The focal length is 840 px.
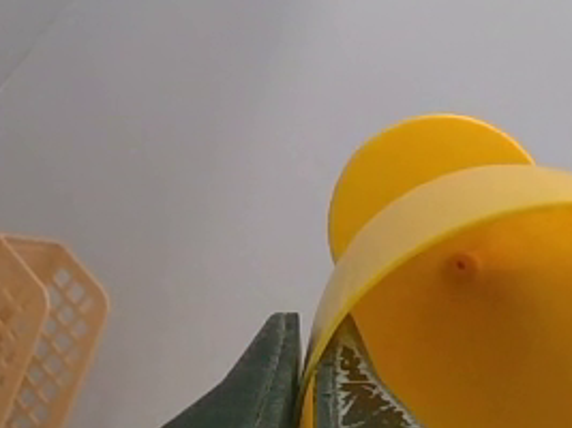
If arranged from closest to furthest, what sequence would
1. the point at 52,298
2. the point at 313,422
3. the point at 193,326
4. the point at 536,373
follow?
the point at 313,422 → the point at 536,373 → the point at 52,298 → the point at 193,326

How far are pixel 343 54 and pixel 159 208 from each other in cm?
24.0

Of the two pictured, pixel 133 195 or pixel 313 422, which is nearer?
pixel 313 422

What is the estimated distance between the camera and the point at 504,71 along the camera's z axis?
29.95 inches

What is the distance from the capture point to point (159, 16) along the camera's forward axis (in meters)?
0.857

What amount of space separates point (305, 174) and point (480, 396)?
0.628 m

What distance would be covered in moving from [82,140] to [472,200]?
0.789 meters

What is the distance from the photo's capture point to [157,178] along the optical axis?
853mm

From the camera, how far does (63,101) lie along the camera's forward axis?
2.908 feet

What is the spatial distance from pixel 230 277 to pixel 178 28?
0.841 feet

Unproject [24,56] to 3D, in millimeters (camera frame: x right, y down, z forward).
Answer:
(-274, -167, 901)

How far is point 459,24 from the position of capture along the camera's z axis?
77.3 centimetres

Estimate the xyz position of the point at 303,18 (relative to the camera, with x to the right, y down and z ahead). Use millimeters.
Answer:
(18, -192, 815)

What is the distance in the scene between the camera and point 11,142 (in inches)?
35.56

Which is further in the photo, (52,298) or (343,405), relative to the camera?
(52,298)

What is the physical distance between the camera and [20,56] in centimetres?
89.9

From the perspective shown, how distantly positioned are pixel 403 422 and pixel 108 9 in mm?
838

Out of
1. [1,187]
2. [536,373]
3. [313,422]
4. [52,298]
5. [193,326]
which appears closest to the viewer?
[313,422]

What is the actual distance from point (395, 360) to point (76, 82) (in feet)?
2.470

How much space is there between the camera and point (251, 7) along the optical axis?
32.68 inches

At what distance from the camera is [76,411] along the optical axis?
870 mm

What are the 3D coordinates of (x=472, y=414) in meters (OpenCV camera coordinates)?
(0.042, 0.045, 0.185)

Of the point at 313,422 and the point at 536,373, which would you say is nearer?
the point at 313,422
